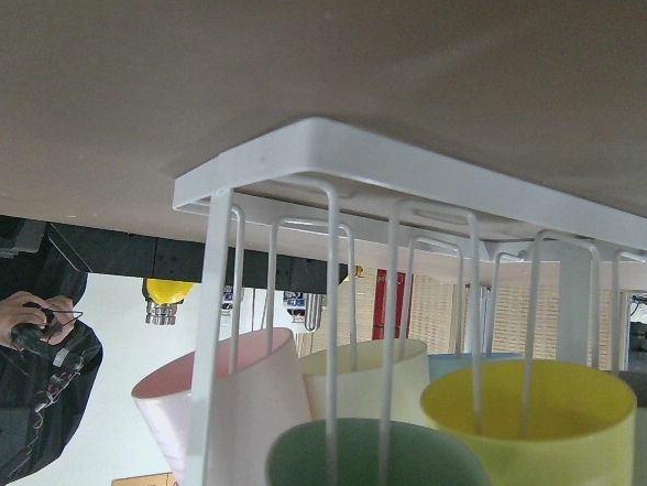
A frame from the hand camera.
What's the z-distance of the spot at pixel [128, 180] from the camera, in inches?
10.1 inches

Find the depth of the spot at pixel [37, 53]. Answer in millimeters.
114 millimeters

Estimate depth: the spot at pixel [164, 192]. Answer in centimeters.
27.9 centimeters

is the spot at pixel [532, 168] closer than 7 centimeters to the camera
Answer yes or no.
no

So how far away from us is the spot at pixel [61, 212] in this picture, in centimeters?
41.8 centimeters

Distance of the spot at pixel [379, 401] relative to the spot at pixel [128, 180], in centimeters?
16.3 centimeters

